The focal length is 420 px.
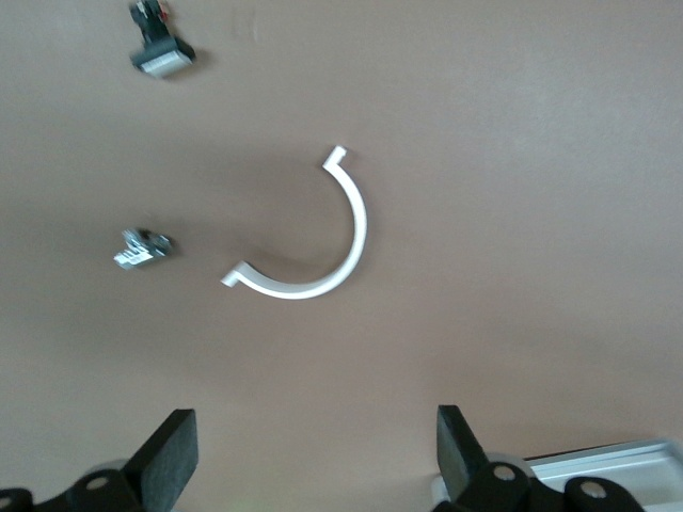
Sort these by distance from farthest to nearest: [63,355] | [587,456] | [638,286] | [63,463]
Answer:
[63,463], [63,355], [587,456], [638,286]

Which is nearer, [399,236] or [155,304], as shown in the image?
[399,236]

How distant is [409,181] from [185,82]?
24.8cm

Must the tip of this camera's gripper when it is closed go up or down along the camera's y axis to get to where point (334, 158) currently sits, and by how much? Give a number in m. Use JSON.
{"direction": "up", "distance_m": 0.163}

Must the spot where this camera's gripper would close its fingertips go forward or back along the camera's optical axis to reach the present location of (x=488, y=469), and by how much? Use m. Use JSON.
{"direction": "back", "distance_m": 0.058}

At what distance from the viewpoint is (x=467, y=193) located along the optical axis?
0.421m

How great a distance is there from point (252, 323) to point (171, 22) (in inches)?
12.79

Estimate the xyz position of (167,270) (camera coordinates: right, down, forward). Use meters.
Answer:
(-0.207, 0.011, 0.479)

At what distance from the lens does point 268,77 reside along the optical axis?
40.5cm

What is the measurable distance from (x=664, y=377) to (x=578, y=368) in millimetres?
93

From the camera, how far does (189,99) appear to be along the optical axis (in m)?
0.419

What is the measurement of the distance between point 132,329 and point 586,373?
542mm

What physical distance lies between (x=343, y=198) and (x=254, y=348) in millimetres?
212

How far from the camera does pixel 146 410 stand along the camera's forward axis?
545mm

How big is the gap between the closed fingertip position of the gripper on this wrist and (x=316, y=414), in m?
0.381

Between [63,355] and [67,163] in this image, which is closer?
[67,163]

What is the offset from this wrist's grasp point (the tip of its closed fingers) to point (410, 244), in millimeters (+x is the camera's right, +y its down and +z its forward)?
(80, -79, 279)

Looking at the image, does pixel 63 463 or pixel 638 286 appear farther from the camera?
pixel 63 463

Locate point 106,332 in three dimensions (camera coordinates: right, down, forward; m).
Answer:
(-0.299, 0.090, 0.514)

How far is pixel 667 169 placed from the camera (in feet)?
1.301

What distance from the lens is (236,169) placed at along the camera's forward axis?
1.430 ft

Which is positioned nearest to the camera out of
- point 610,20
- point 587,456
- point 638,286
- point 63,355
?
point 610,20

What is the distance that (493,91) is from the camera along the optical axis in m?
0.390

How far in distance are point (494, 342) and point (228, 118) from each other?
37.7cm

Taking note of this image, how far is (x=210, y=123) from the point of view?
1.391 feet

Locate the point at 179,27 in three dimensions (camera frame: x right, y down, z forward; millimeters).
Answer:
(-160, -227, 399)

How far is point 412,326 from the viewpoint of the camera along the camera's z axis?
472mm
